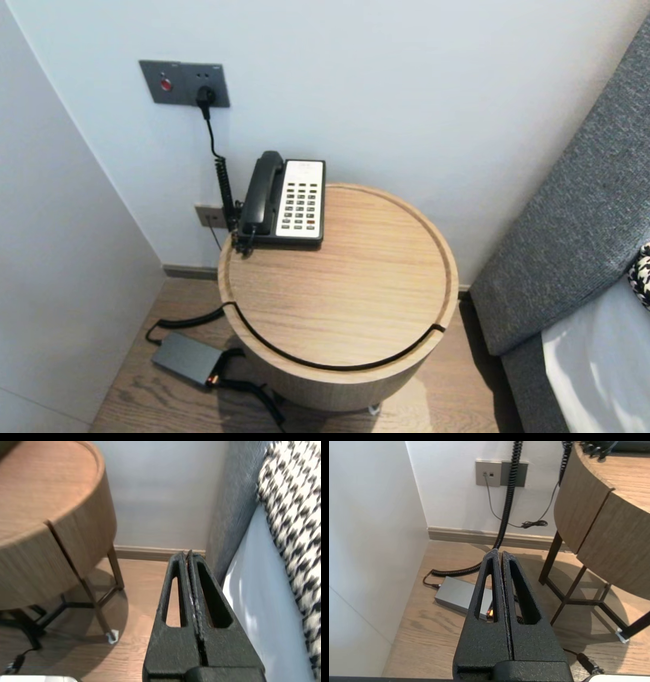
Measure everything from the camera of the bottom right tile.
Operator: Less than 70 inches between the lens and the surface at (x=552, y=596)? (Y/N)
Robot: Y.
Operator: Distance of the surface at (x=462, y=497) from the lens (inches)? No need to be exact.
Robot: Somewhere near 33 inches.
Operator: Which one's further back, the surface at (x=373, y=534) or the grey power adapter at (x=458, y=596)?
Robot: The grey power adapter at (x=458, y=596), I'd say.
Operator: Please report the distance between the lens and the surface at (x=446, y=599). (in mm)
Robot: I'd estimate 772 millimeters.
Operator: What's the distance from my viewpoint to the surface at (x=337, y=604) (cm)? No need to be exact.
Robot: Roughly 44 centimeters.
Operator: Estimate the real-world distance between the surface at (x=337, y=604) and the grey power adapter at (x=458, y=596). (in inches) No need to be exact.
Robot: Close to 16 inches.
